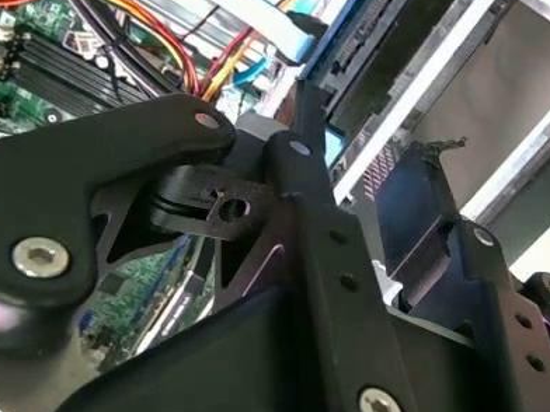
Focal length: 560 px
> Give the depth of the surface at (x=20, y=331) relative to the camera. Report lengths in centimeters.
6.6cm.
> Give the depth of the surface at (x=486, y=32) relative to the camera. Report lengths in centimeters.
31.1cm.
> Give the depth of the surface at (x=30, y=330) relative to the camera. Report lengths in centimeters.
6.6cm.
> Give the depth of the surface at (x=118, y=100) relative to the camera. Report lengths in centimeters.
34.1cm.
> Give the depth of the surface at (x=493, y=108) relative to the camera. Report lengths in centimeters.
26.0cm.
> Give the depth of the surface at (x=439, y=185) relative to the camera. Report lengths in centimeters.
13.4cm.
